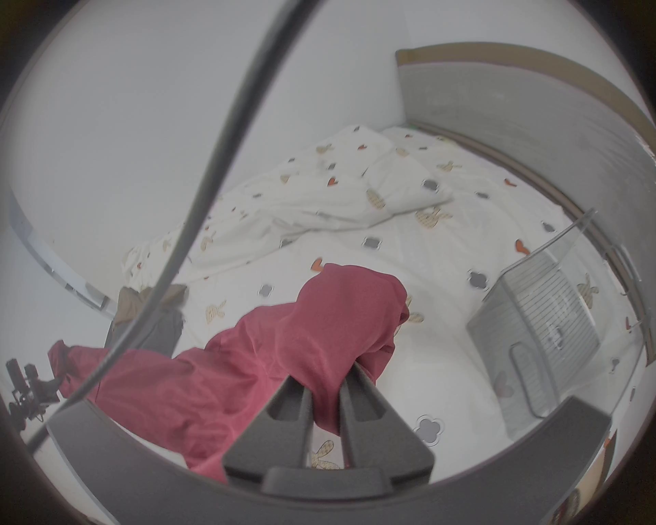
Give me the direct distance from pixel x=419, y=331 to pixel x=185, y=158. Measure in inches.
Approximately 45.3 in.
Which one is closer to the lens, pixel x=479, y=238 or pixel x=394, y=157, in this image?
Pixel x=479, y=238.
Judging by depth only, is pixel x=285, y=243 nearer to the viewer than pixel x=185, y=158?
Yes.
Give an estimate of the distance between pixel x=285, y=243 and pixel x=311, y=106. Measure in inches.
Approximately 27.8 in.
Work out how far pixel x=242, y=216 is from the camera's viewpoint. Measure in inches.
Approximately 20.4 in.
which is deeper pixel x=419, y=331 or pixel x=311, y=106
Pixel x=311, y=106.
